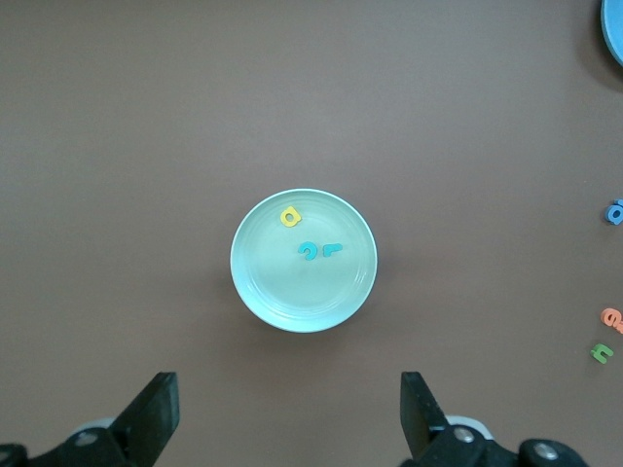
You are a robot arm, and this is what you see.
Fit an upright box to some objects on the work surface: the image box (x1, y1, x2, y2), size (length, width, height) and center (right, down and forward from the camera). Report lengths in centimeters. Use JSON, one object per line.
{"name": "blue plate", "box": [231, 189, 377, 333], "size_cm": [19.2, 19.1, 2.2], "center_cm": [-1.0, 3.8, 52.2]}

